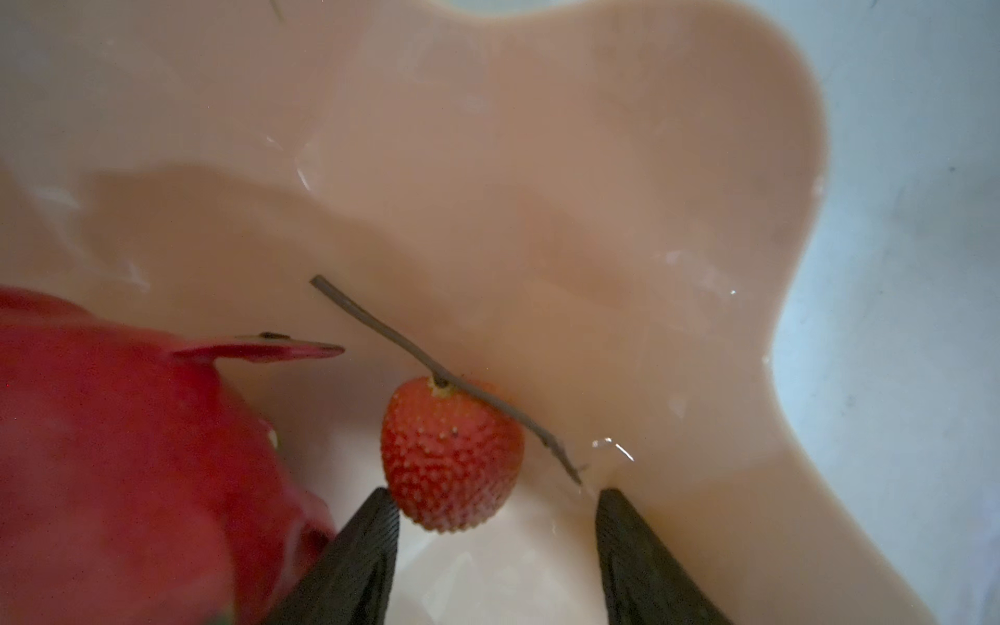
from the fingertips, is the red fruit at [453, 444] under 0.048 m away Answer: yes
